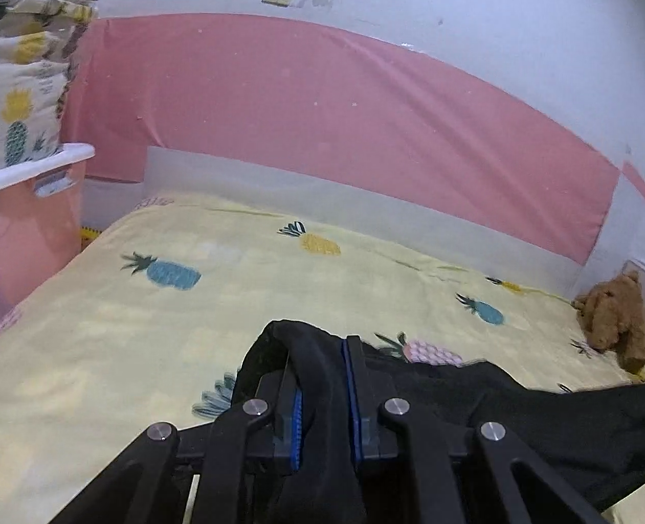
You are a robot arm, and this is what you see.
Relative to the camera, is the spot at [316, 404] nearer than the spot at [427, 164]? Yes
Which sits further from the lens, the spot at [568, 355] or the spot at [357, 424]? The spot at [568, 355]
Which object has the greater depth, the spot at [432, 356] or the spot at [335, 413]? The spot at [432, 356]
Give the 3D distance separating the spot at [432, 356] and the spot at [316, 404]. 54.6 centimeters
